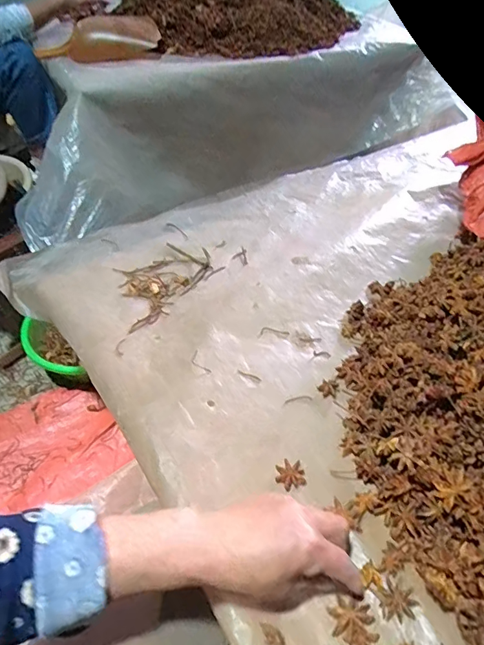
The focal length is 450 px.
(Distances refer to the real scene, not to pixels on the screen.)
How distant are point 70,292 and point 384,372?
0.446 metres

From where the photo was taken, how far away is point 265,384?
0.532 metres

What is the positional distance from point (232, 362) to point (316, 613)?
26.4cm

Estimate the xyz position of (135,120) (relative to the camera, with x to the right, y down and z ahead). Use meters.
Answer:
(-0.259, -0.492, 1.077)

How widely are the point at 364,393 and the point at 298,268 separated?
9.61 inches

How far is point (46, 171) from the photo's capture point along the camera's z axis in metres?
1.034

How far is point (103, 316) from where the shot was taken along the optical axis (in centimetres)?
60.9

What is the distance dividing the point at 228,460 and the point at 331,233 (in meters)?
0.427

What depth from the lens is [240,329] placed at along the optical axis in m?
0.583

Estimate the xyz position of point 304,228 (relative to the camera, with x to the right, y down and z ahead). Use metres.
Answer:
(0.108, -0.163, 0.764)

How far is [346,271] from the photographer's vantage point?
670 mm

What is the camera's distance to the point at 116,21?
121.1cm

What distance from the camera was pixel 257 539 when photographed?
0.327 metres

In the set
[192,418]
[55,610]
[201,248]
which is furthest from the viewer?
[201,248]

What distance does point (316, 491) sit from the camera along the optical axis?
0.448 meters

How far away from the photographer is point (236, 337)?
0.573 metres

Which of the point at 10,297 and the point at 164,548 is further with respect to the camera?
the point at 10,297

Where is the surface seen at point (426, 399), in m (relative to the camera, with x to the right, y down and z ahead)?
(0.180, 0.076, 0.436)

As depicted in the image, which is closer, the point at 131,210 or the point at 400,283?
the point at 400,283

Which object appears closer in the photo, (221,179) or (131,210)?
(131,210)

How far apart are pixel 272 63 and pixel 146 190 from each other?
491mm

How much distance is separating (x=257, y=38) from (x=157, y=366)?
1074mm

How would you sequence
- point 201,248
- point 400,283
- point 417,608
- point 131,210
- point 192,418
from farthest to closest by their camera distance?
point 131,210
point 201,248
point 400,283
point 192,418
point 417,608
